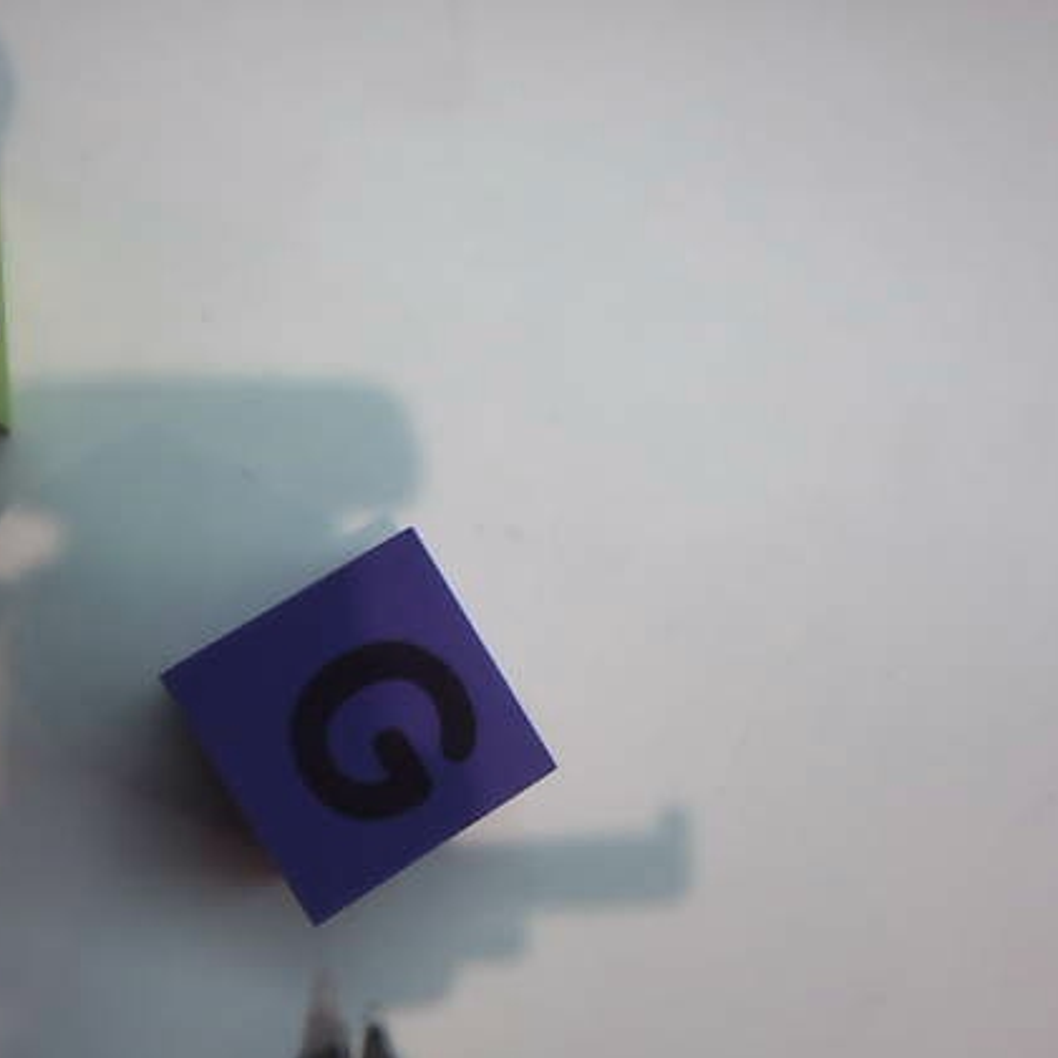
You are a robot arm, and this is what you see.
width (the purple block located at [356, 716]) = 4.9cm
